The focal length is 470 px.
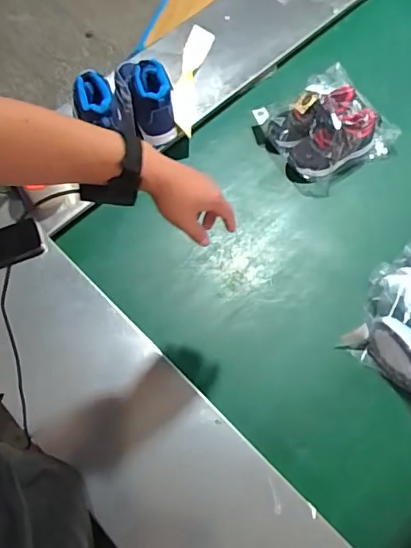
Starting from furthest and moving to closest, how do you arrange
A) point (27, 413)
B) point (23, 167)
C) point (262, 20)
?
point (262, 20)
point (27, 413)
point (23, 167)

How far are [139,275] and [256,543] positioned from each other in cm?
48.4

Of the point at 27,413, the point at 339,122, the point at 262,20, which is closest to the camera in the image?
the point at 27,413

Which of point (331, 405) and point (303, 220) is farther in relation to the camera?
point (303, 220)

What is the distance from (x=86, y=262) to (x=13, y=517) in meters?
0.54

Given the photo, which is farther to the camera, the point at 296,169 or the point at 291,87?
the point at 291,87

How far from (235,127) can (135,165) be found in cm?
58.5

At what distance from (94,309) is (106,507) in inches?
12.66

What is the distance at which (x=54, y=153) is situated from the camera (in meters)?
0.48

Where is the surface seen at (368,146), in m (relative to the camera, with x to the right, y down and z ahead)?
(0.329, -0.256, 0.986)

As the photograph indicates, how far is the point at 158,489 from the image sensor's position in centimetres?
71.8

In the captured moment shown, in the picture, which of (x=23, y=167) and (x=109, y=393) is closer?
(x=23, y=167)

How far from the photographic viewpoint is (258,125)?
1.03m

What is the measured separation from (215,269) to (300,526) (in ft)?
1.48

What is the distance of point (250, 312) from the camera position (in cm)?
86.5

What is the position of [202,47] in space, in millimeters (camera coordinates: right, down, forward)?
(-8, -508, 1095)

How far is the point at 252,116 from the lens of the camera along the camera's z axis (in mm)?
1046

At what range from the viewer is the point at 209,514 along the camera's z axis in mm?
694

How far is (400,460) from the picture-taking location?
728mm

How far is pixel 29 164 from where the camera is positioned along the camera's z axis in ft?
1.55

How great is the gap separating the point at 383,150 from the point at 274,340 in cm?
47.0

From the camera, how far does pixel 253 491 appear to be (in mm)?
694

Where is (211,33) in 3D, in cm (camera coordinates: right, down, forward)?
(1.2, -54.4, 110.9)
